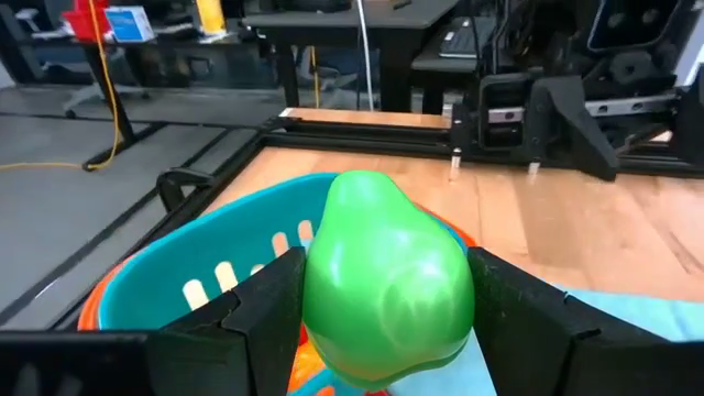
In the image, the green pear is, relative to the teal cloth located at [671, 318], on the left.
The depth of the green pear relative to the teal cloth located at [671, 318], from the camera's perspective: closer.
